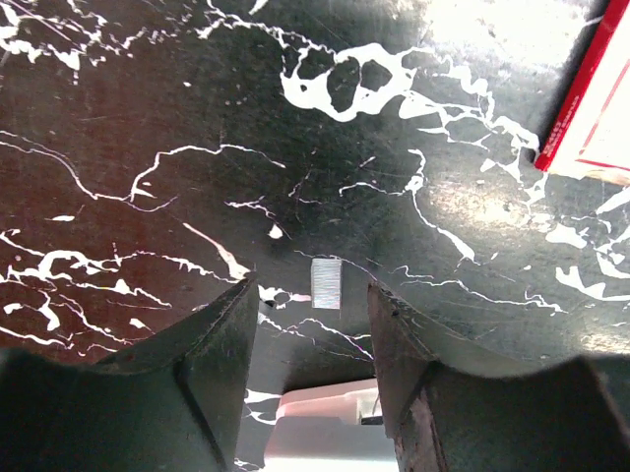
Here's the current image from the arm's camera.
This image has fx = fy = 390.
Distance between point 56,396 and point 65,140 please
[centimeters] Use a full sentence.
A straight line from point 56,396 to point 65,140 would be 14.3 centimeters long.
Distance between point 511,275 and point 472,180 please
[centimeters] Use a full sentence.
A straight line from point 511,275 to point 472,180 would be 4.4 centimeters long.
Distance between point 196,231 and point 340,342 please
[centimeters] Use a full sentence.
A straight line from point 196,231 to point 340,342 would be 8.2 centimeters long.
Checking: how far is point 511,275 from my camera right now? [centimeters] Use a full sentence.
The camera is separated from point 511,275 by 15.2 centimeters.
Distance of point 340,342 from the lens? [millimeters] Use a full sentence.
The estimated depth of point 340,342 from the camera is 178 millimeters.
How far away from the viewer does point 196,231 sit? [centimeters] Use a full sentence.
Along the camera's viewing axis, point 196,231 is 16.2 centimeters out.
